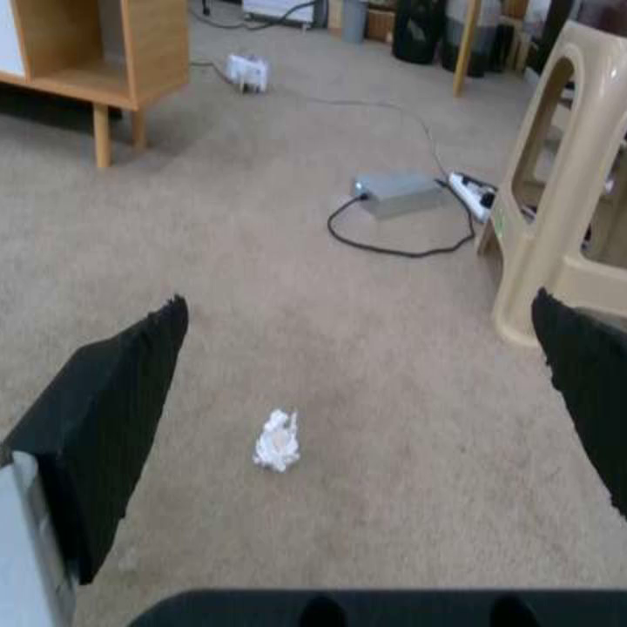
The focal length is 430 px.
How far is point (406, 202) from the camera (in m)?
1.184
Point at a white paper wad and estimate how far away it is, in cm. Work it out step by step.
Location: (277, 441)
Edge pixels: (258, 437), (298, 444)
Apparent size = √((298 − 258)² + (444 − 437)²) = 41 px
Physical size ≈ 5.5 cm
Depth = focal length × physical size / apparent size = 430 × 5.5 / 41 = 57.7 cm
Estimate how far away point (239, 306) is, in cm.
80.9
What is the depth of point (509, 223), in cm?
89.9
